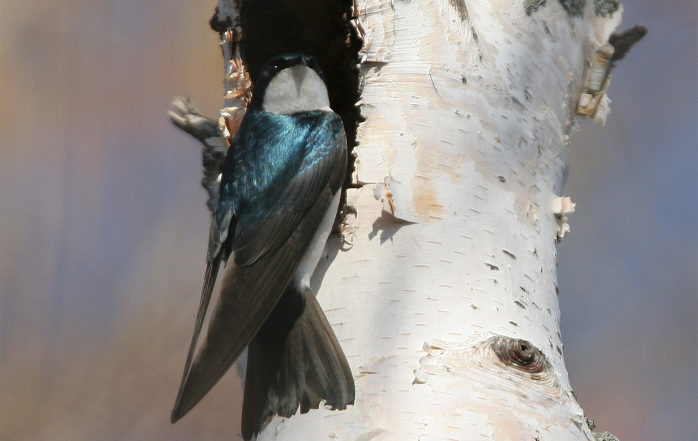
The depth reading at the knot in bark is 36.8cm.
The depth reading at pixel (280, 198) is 43.4cm.
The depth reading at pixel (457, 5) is 44.1cm.
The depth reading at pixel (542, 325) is 39.5cm.
